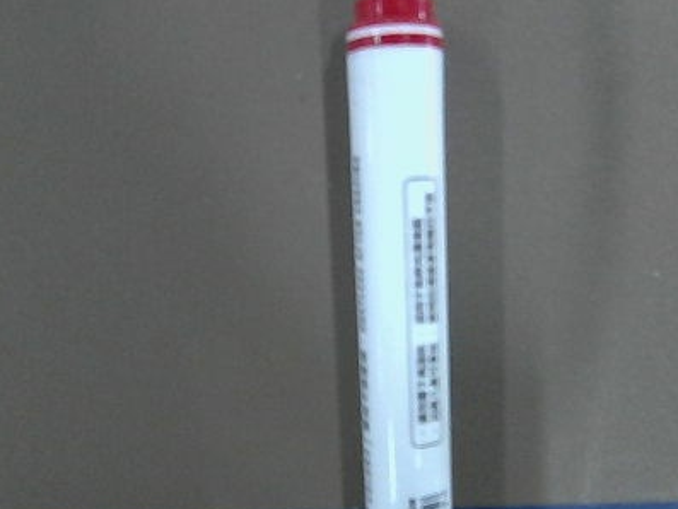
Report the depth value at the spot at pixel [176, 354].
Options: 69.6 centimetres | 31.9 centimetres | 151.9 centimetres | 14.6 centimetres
14.6 centimetres
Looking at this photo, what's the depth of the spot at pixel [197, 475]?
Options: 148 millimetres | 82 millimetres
148 millimetres
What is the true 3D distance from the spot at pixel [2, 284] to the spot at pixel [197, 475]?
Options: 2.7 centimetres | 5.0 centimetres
5.0 centimetres
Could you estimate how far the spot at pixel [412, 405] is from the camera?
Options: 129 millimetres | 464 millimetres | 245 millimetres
129 millimetres
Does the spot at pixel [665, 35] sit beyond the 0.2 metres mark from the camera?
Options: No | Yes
No
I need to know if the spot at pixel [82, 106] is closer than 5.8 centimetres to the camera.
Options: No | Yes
No
